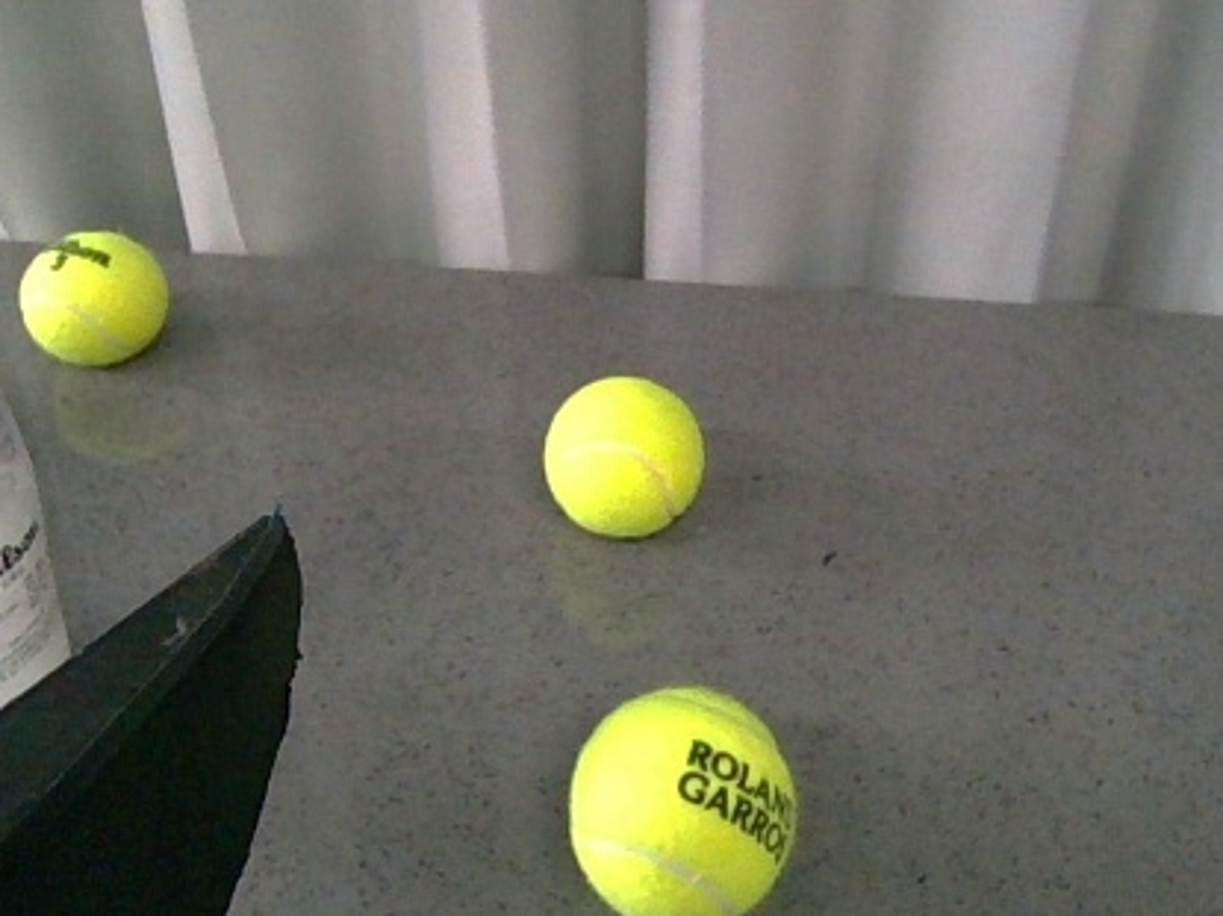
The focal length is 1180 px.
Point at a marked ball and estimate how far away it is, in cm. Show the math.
Position in the image: (92, 296)
Opposite edges: (92, 234), (92, 363)
Span in pixels = 363 − 234 = 129 px
Actual span ≈ 6.6 cm
Distance = focal length × actual span / span in pixels = 1180 × 6.6 / 129 = 60.4 cm
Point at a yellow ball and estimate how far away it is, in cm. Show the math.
Position in the image: (682, 802)
Opposite edges: (579, 861), (782, 760)
Span in pixels = √((782 − 579)² + (861 − 760)²) = 227 px
Actual span ≈ 6.6 cm
Distance = focal length × actual span / span in pixels = 1180 × 6.6 / 227 = 34.3 cm
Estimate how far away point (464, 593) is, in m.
0.477
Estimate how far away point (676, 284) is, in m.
0.703
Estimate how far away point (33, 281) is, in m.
0.580
